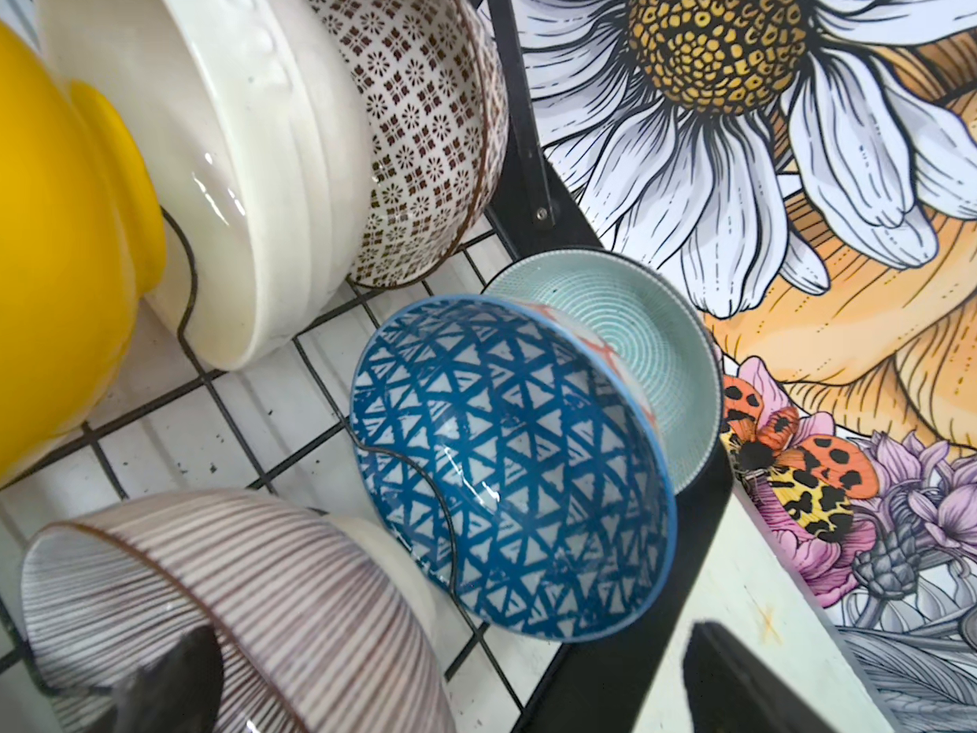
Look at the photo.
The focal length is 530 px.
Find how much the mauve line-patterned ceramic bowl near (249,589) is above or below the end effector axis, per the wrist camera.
1.3 cm up
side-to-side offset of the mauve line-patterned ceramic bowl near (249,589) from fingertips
3.4 cm left
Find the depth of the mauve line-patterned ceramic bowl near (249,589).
approximately 9.1 cm
